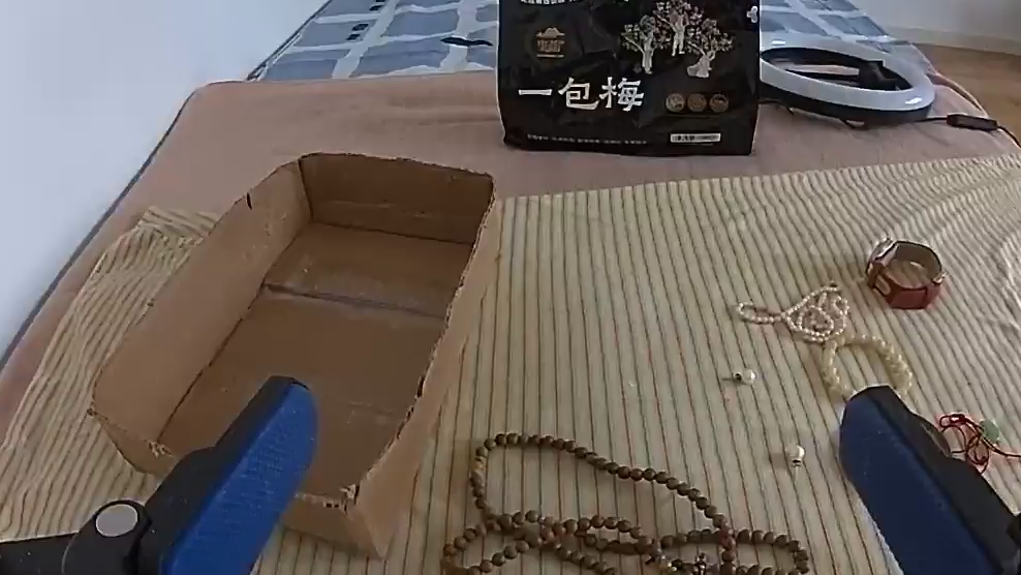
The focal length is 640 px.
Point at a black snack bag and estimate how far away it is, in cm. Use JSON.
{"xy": [613, 68], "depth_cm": 56.1}
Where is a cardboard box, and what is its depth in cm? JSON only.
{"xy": [343, 274], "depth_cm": 42.3}
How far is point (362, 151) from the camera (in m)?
0.59
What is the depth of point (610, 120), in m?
0.57
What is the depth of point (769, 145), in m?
0.60
